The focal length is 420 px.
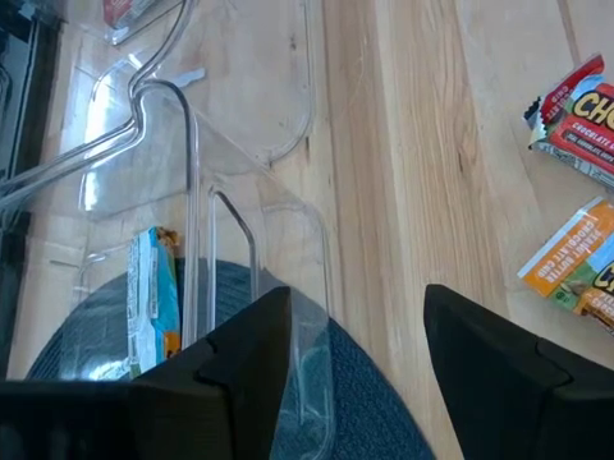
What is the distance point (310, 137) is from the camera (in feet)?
0.81

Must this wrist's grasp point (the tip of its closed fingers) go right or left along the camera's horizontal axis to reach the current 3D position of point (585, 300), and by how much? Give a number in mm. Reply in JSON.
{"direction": "right", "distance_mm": 86}

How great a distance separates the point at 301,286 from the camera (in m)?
0.23

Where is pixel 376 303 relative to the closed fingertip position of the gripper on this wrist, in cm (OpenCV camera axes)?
(2.0, 1.5, 9.1)

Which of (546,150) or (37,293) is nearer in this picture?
(546,150)

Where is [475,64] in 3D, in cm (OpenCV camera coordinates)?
(8.4, -8.2, 20.2)

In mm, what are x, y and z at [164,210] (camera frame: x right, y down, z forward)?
(-102, -14, 300)

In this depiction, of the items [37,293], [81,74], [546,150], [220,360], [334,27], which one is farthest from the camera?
[81,74]

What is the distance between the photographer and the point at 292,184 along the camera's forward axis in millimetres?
245

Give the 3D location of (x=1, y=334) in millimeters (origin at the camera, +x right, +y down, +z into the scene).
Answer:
(-269, 92, 371)

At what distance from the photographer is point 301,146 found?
24.8 cm

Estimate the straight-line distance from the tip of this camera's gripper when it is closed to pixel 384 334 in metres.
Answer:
0.09

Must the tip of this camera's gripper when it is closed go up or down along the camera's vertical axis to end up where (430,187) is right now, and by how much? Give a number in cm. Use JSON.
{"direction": "up", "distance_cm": 4.1}

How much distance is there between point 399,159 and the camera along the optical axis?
21.2 centimetres

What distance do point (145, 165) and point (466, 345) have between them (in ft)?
0.98

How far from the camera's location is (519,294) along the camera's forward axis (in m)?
0.17

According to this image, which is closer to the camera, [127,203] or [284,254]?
[284,254]

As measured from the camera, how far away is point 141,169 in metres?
0.33

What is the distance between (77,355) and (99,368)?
3.1 cm

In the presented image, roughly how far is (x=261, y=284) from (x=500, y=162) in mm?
140

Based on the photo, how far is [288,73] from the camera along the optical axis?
10.57 inches

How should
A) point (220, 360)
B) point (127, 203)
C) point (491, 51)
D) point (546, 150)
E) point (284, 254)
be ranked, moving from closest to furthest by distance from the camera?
point (220, 360) < point (546, 150) < point (491, 51) < point (284, 254) < point (127, 203)

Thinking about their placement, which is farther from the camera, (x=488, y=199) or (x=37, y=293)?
(x=37, y=293)

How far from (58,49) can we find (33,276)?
0.26 meters

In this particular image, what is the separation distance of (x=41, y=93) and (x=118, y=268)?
253mm

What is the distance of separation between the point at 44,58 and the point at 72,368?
0.34 m

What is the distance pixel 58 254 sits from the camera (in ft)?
1.18
